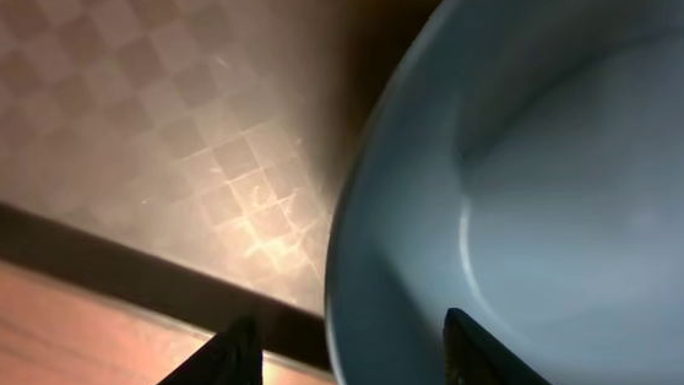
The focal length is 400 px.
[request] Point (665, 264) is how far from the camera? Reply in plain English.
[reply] 14.1 cm or so.
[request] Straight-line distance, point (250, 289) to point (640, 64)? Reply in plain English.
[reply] They're about 15.6 cm apart.
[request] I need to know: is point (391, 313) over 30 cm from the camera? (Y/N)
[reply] N.
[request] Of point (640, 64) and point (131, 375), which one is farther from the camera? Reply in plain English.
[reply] Point (131, 375) is further away.
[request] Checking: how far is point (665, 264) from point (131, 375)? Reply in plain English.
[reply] Roughly 21.8 cm.
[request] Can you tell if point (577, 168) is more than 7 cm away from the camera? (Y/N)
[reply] Y.
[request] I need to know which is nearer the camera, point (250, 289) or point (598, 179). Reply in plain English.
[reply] Point (598, 179) is closest.
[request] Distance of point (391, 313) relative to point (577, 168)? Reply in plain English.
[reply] Best guess: 7.9 cm.
